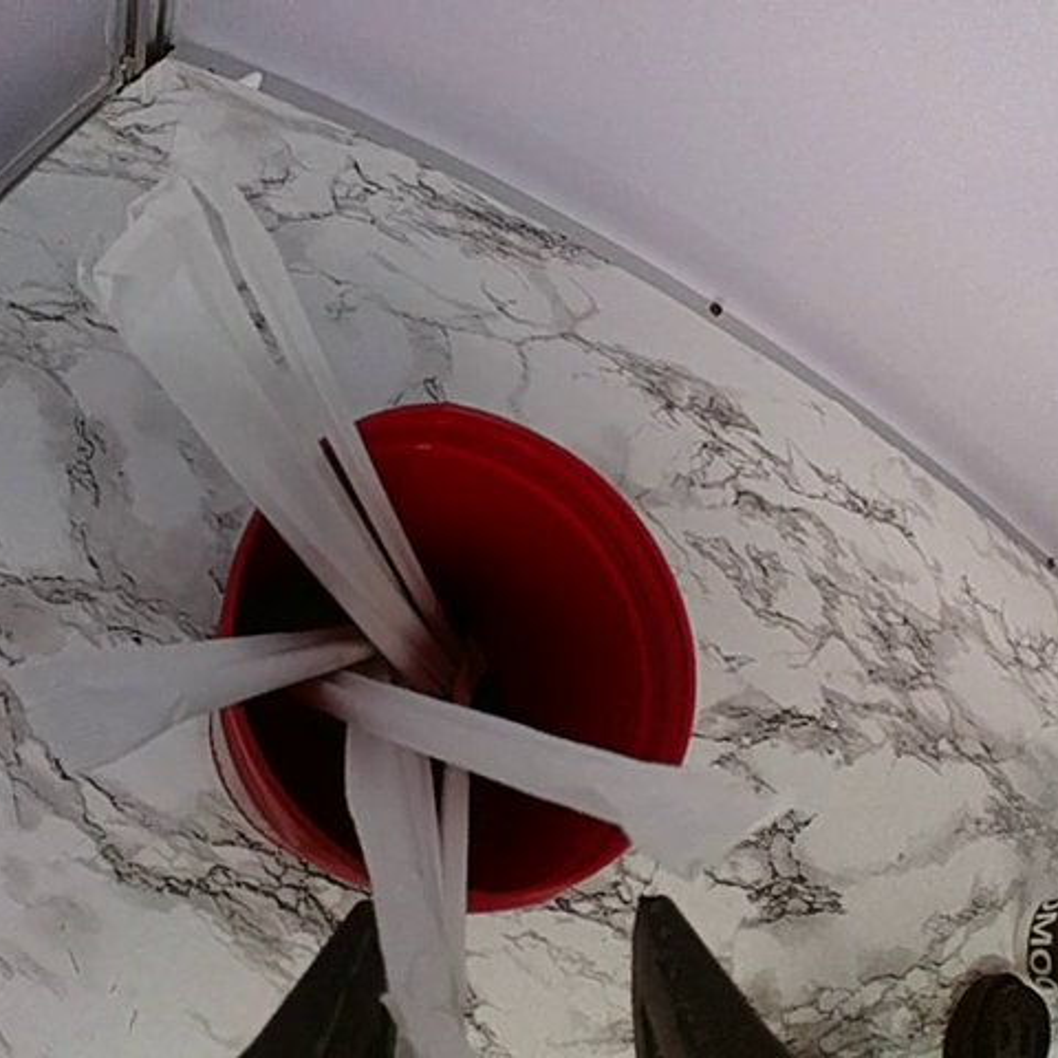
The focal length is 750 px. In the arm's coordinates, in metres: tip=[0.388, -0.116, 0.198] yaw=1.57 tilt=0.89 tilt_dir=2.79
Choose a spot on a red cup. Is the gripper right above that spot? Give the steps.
Red cup: at (545, 567)
Going straight down, the gripper lands at: (318, 865)
Error right in the picture ≈ 0.039 m
Error up in the picture ≈ 0.082 m
Picture right, in the arm's axes = (cos(yaw), sin(yaw)) = (cos(1.57), sin(1.57)) = (0.001, 1.000)
Picture up, in the arm's axes = (-sin(yaw), cos(yaw)) = (-1.000, 0.001)
Move = error right · picture right + error up · picture up = 0.039 · (0.001, 1.000) + 0.082 · (-1.000, 0.001) = (-0.082, 0.039) m
Target = tip + move = (0.388, -0.116) + (-0.082, 0.039) = (0.306, -0.077) m
Distance to move = √((-0.082)² + 0.039²) = 0.091 m
Lined up (within 0.02 m)? 0.091 ≥ 0.02, so no
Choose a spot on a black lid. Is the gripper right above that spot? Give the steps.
Black lid: at (1001, 1015)
Going straight down, the gripper lands at: (318, 865)
Error right in the picture ≈ 0.388 m
Error up in the picture ≈ -0.134 m
Picture right, in the arm's axes = (cos(yaw), sin(yaw)) = (cos(1.57), sin(1.57)) = (0.001, 1.000)
Picture up, in the arm's axes = (-sin(yaw), cos(yaw)) = (-1.000, 0.001)
Move = error right · picture right + error up · picture up = 0.388 · (0.001, 1.000) + (-0.134) · (-1.000, 0.001) = (0.134, 0.388) m
Target = tip + move = (0.388, -0.116) + (0.134, 0.388) = (0.522, 0.272) m
Distance to move = √(0.134² + 0.388²) = 0.410 m
Lined up (within 0.02 m)? 0.410 ≥ 0.02, so no
